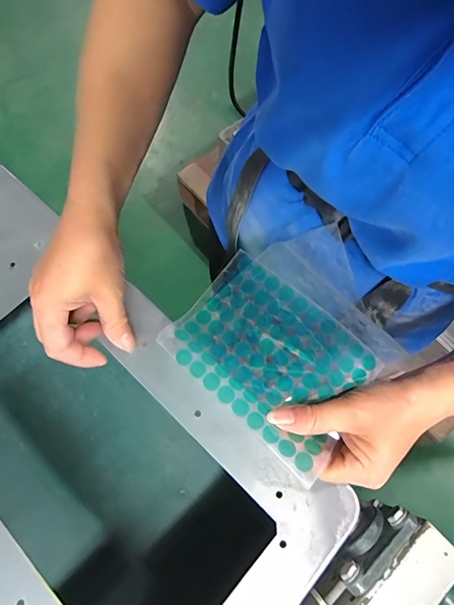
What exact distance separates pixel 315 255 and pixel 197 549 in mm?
291

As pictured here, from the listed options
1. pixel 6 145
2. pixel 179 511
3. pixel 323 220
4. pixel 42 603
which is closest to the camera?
pixel 42 603

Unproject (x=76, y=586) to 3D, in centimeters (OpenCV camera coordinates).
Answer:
(-13.6, 25.6, 35.6)

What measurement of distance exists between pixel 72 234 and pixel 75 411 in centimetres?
24.5

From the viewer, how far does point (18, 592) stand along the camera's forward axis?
0.26 metres

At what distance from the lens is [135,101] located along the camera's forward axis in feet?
0.94

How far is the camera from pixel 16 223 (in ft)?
1.19

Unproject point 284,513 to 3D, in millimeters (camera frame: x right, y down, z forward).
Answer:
(40, 145, 271)

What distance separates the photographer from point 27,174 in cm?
148.9

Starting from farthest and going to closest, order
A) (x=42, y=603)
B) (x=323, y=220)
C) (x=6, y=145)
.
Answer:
1. (x=6, y=145)
2. (x=323, y=220)
3. (x=42, y=603)

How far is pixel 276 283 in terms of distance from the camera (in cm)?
29.3

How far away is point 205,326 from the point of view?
29.9cm

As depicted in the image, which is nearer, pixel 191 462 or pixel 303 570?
pixel 303 570

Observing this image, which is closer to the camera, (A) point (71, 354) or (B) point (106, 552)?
(A) point (71, 354)

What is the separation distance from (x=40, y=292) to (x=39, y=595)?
0.652ft

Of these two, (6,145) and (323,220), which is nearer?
(323,220)

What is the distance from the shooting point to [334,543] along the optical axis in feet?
0.86

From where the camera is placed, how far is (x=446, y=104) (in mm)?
181

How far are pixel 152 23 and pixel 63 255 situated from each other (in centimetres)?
17.5

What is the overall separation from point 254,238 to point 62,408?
277 millimetres

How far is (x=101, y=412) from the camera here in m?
0.43

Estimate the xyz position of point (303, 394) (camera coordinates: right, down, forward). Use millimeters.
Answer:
(53, 64, 275)

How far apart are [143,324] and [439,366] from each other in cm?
22.3
